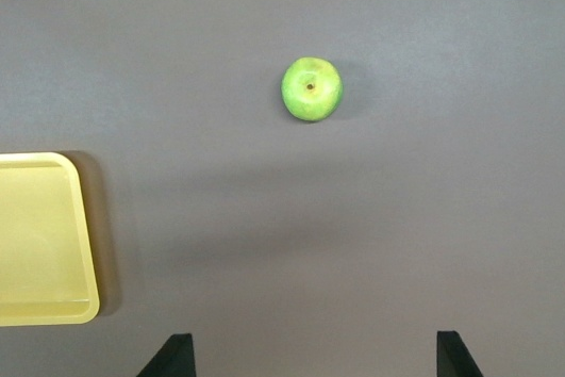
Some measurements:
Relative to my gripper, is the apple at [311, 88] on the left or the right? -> left
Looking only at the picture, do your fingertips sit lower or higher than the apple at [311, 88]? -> lower
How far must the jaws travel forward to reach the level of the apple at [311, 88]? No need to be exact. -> 37 centimetres
